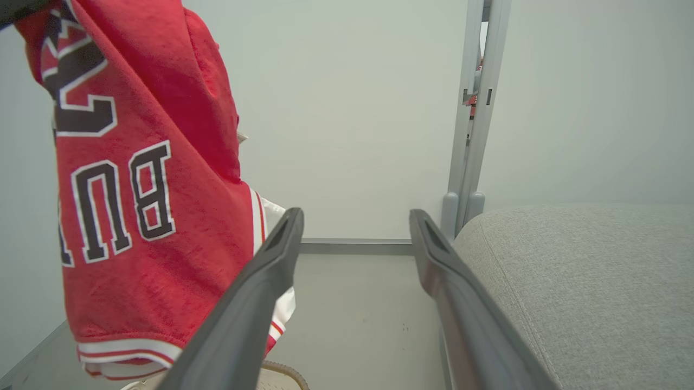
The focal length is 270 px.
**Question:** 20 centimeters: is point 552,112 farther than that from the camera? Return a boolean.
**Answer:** True

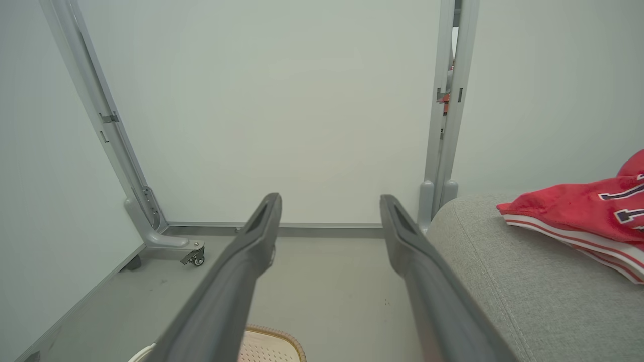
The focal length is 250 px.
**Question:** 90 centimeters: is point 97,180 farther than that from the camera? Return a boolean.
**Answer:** False

